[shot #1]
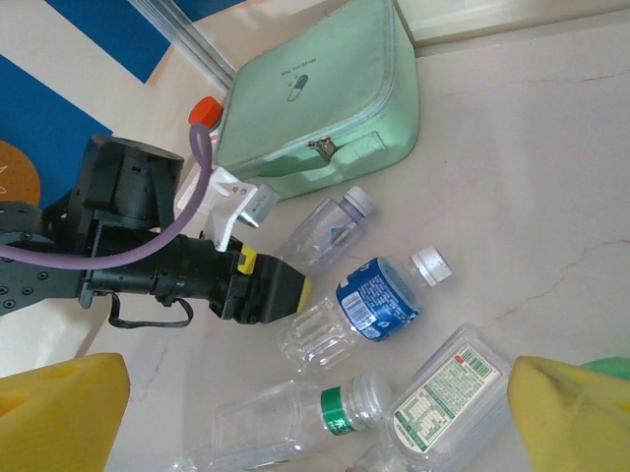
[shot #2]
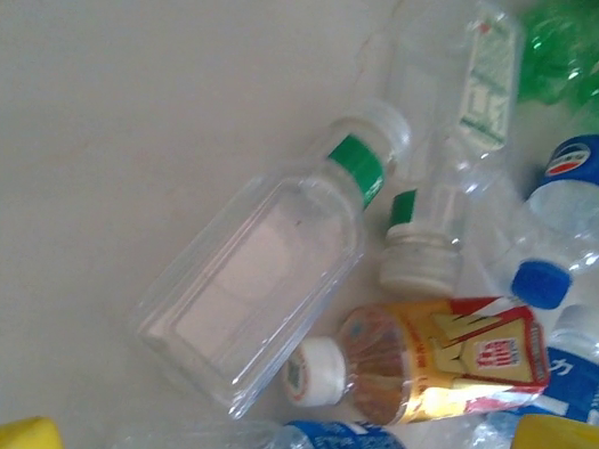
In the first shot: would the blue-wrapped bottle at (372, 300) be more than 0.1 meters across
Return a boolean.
False
